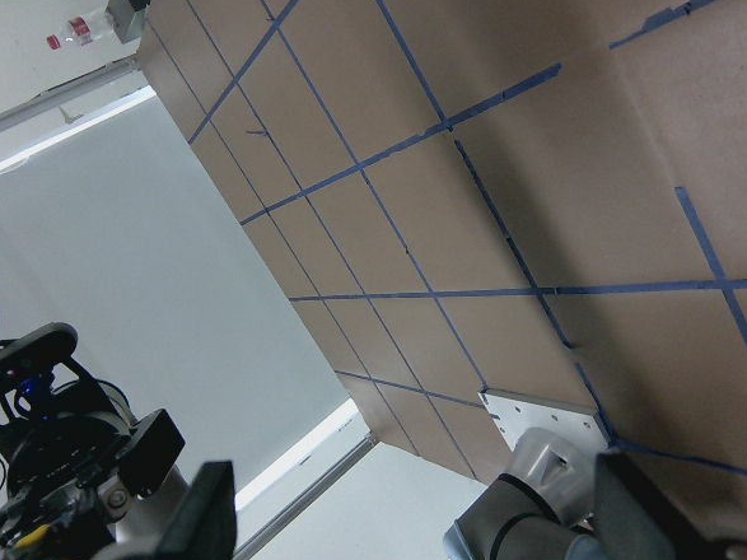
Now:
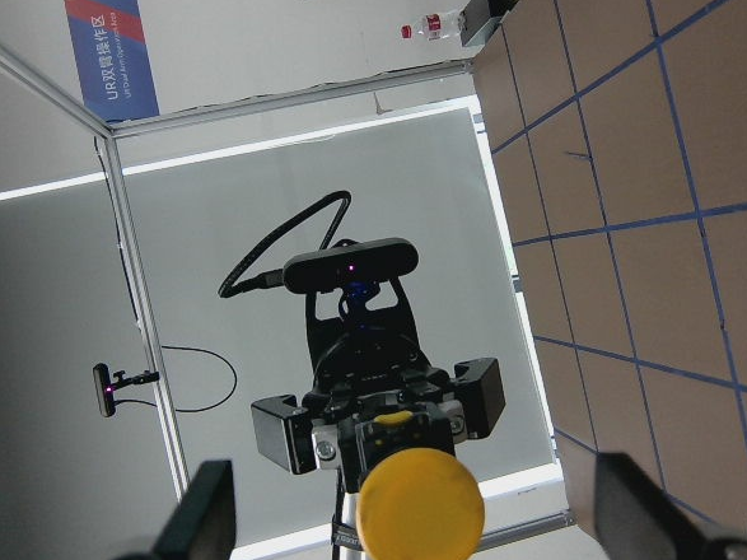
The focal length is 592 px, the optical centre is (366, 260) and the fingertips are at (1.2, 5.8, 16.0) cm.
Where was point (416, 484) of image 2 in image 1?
out of view
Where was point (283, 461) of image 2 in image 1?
out of view
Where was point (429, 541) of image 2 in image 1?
out of view
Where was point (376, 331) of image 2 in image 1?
[58, 420]
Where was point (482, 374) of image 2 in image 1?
[142, 437]
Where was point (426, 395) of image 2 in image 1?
[89, 481]
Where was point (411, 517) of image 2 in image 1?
out of view
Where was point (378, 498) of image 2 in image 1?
out of view
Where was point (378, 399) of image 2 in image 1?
[59, 494]
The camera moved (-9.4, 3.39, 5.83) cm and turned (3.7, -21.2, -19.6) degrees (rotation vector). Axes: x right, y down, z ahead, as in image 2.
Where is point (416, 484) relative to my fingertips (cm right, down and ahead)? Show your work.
Same point in image 1: out of view, so can't triangulate
Depth ≈ 17.8 cm
Right of the camera = (x − centre x) × depth ÷ focal length = (416 − 366) × 17.8 ÷ 592 = 1.5 cm
Down from the camera = (y − centre y) × depth ÷ focal length = (484 − 260) × 17.8 ÷ 592 = 6.7 cm
Offset = (right, down, depth) − fingertips = (1.5, 6.7, 17.8) − (1.2, 5.8, 16.0) = (0.3, 0.9, 1.8) cm
Between the fingers? no
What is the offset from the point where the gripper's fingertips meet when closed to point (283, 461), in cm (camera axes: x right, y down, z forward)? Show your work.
Same point in image 1: out of view, so can't triangulate
Depth ≈ 28.4 cm
Right of the camera = (x − centre x) × depth ÷ focal length = (283 − 366) × 28.4 ÷ 592 = -4.0 cm
Down from the camera = (y − centre y) × depth ÷ focal length = (461 − 260) × 28.4 ÷ 592 = 9.6 cm
Offset = (right, down, depth) − fingertips = (-4.0, 9.6, 28.4) − (1.2, 5.8, 16.0) = (-5.2, 3.8, 12.4) cm
Between the fingers? no
